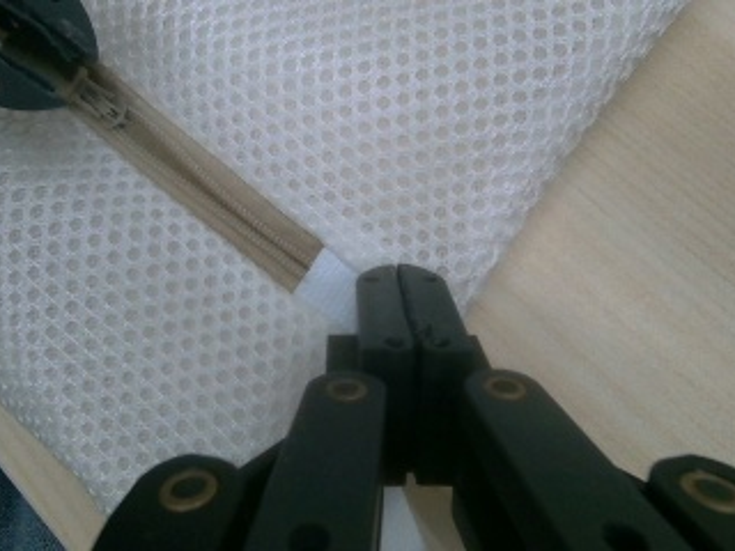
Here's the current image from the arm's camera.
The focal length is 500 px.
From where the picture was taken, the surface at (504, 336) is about 11.0 centimetres away.
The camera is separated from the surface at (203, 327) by 11.0 centimetres.
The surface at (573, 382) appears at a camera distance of 10.8 centimetres.
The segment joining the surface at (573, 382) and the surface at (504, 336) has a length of 1.7 centimetres.
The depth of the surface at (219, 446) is 9.3 centimetres.
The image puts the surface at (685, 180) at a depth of 11.0 centimetres.
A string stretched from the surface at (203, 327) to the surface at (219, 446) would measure 2.8 centimetres.
